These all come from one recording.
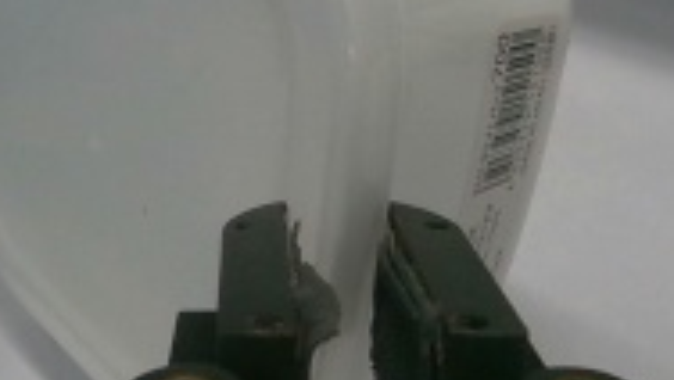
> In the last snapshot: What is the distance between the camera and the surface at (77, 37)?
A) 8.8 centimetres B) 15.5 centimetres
B) 15.5 centimetres
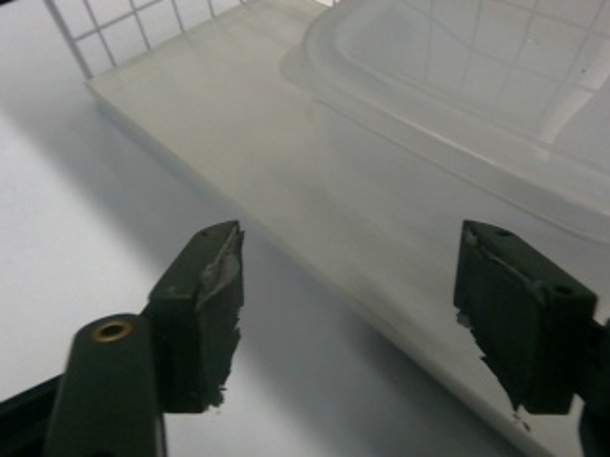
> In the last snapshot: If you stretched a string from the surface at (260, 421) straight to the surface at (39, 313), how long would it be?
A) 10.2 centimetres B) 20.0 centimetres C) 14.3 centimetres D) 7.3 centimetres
A) 10.2 centimetres
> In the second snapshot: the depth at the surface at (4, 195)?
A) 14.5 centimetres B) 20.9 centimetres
B) 20.9 centimetres
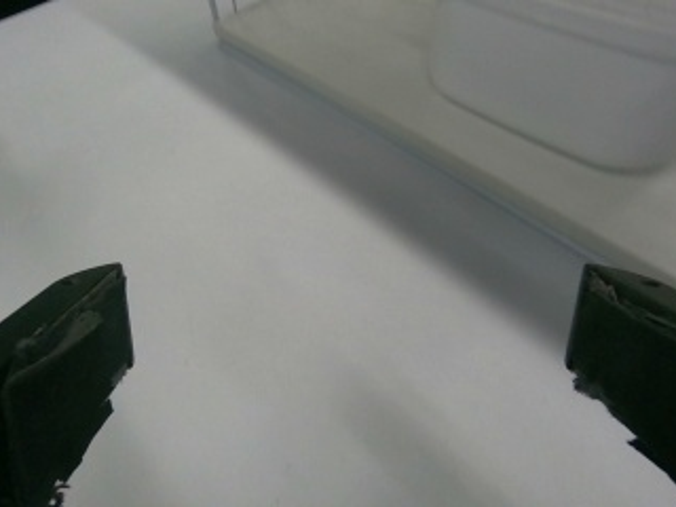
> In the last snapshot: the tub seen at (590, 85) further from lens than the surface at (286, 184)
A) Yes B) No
B) No
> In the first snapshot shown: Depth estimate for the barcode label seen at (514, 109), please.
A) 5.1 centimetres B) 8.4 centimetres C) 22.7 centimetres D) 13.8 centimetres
D) 13.8 centimetres
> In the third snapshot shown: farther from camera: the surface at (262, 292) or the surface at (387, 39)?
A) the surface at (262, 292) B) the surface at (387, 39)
B) the surface at (387, 39)
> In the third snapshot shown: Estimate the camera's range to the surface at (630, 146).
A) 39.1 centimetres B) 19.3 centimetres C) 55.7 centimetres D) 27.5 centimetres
B) 19.3 centimetres
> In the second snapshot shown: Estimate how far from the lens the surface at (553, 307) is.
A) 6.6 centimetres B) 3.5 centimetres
A) 6.6 centimetres
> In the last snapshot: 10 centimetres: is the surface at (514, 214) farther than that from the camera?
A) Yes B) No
A) Yes
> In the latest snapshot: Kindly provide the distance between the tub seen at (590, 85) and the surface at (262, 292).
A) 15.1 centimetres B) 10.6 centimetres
A) 15.1 centimetres
